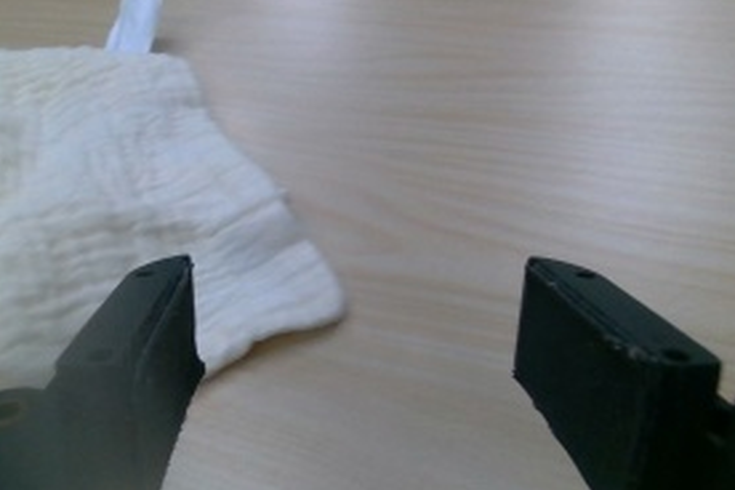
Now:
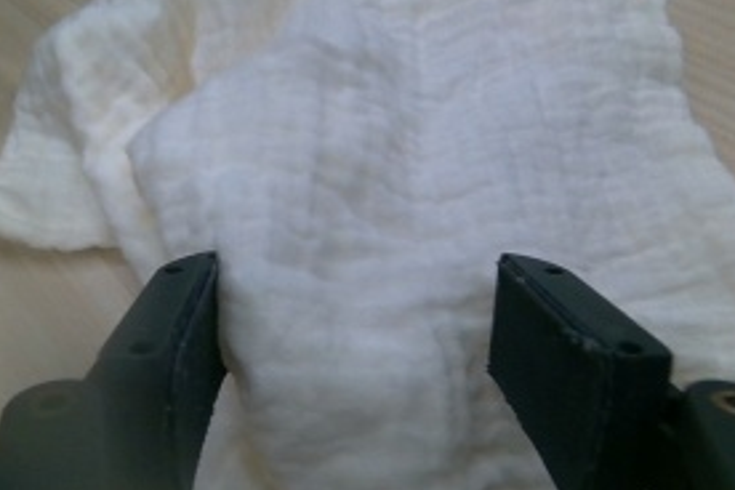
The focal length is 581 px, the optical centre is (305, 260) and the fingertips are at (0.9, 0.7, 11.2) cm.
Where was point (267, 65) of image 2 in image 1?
out of view
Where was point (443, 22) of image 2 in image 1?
[55, 105]
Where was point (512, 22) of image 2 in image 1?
[96, 95]
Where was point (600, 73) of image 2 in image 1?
[150, 107]
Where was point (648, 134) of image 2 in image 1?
[181, 131]
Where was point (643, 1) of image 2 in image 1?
[174, 69]
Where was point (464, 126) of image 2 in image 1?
[66, 150]
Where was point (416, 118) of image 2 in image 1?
[35, 153]
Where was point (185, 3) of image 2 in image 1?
out of view
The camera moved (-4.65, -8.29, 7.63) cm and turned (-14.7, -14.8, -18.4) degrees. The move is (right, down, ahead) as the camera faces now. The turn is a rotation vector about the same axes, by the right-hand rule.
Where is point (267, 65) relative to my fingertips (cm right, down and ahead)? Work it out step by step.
Same point in image 1: out of view, so can't triangulate
Estimated depth ≈ 12.9 cm
Right of the camera = (x − centre x) × depth / focal length = (267 − 305) × 12.9 / 581 = -0.8 cm
Down from the camera = (y − centre y) × depth / focal length = (65 − 260) × 12.9 / 581 = -4.3 cm
Offset = (right, down, depth) − fingertips = (-0.8, -4.3, 12.9) − (0.9, 0.7, 11.2) = (-1.7, -5.0, 1.7) cm
Between the fingers? no
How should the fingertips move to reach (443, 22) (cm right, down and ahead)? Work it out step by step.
Same point in image 1: (55, 105)
Lens distortion: small
Without the rotation = (55, 105) rotated by (14.7, 14.8, 18.4) degrees = (285, -106)
Disparity in x = 285 − 443 = -158 px
Pixels from centre = 285 − 305 = -20 px
Depth = (focal length × move right − pixels from centre × move ahead) / disparity = (581 × (-4.65) − (-20) × 7.63) / (-158) = (-2701.65 − (-152.6)) / (-158) = -2549.05 / (-158) = 16.1 cm
Right of the camera = (x − centre x) × depth / focal length = (443 − 305) × 16.1 / 581 = 3.8 cm
Down from the camera = (y − centre y) × depth / focal length = (22 − 260) × 16.1 / 581 = -6.6 cm
Offset = (right, down, depth) − fingertips = (3.8, -6.6, 16.1) − (0.9, 0.7, 11.2) = (2.9, -7.3, 4.9) cm
Between the fingers? no
